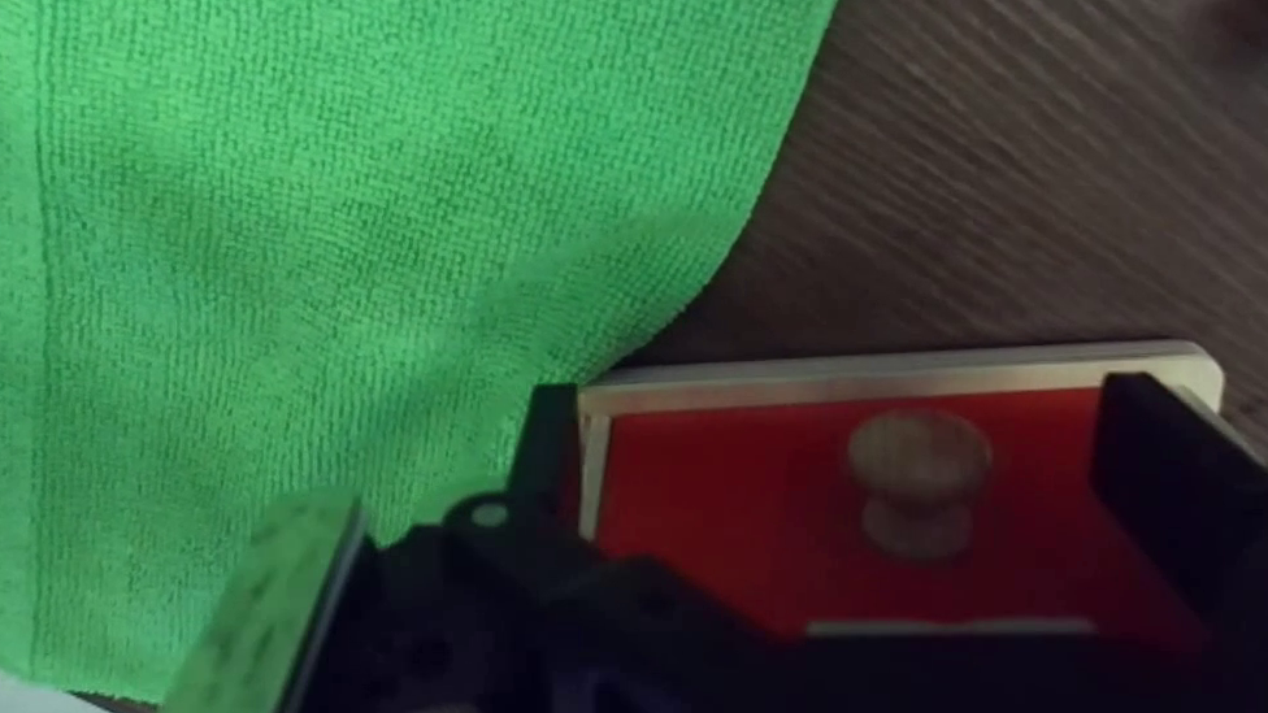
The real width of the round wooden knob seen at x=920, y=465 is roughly 2 cm.
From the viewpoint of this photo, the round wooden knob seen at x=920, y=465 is 18 cm away.
